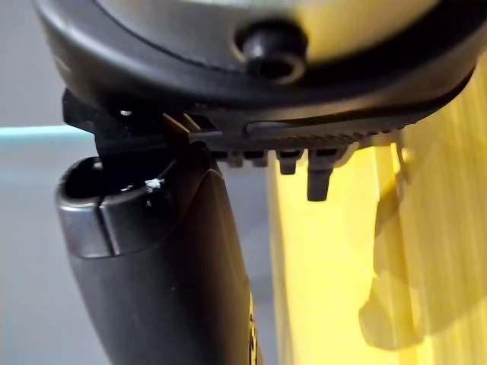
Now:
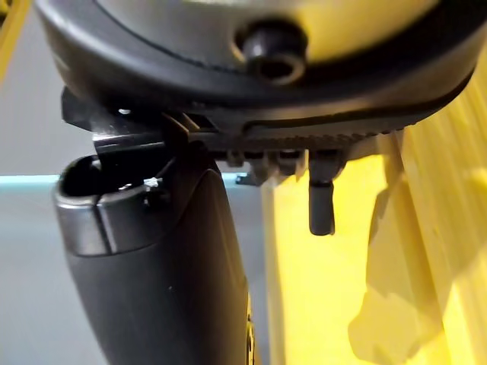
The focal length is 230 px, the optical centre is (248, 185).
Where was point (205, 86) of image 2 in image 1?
moved
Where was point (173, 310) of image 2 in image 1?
on the gripper
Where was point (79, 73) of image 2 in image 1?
on the gripper
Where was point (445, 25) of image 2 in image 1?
on the gripper
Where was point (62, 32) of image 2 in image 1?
on the gripper
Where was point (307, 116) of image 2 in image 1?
on the gripper
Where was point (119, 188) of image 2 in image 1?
on the gripper
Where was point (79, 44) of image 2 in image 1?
on the gripper
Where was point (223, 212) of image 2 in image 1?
on the gripper
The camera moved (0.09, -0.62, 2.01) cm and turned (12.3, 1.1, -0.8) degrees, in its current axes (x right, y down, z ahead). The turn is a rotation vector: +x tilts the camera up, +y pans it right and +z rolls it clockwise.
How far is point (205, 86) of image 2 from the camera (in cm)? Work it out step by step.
In image 1: it moved, so can't triangulate
Depth: about 6.2 cm
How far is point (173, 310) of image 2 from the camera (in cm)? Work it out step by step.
In image 1: it moves with the camera, so can't triangulate
Depth: about 5.8 cm
